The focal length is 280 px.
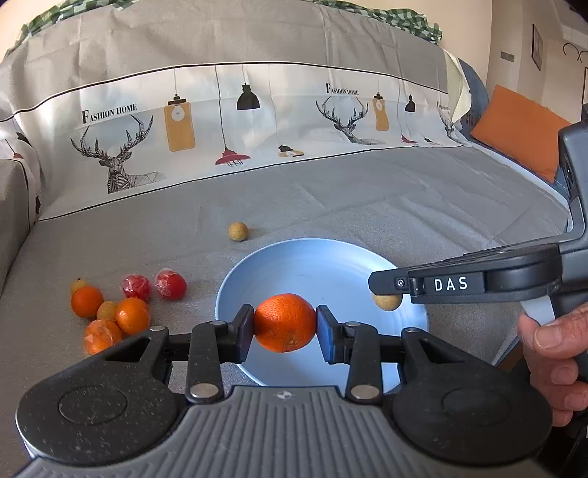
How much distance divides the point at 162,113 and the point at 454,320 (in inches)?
24.88

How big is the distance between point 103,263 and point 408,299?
1.195 ft

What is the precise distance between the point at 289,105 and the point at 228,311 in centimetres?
57.1

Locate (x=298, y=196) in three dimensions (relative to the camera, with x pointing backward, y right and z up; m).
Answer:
(-0.455, 0.020, 0.083)

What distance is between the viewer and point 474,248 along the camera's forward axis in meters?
0.364

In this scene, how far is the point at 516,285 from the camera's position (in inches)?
3.30

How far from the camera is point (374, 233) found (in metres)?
0.386

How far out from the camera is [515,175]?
729 mm

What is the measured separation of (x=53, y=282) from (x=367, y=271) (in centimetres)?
39.2

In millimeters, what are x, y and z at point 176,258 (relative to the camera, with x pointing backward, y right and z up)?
(-321, -136, -16)

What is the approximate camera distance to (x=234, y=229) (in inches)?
13.86

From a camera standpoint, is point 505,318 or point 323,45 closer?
point 505,318

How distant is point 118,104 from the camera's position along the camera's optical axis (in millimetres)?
442

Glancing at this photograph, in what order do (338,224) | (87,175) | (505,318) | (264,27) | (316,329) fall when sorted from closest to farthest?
(316,329)
(505,318)
(338,224)
(87,175)
(264,27)

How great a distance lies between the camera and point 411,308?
0.824 feet

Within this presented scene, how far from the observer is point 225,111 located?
56.1cm

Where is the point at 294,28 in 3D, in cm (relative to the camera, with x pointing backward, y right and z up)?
(-55.1, 1.9, 56.8)

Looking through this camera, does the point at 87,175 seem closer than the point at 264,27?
Yes

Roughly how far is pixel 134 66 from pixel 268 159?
375 mm

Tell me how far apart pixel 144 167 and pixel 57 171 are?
0.676ft

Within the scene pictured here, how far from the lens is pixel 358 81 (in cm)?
69.2

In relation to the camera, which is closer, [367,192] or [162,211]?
[162,211]

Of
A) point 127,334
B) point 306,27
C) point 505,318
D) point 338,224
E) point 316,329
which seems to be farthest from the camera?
point 306,27
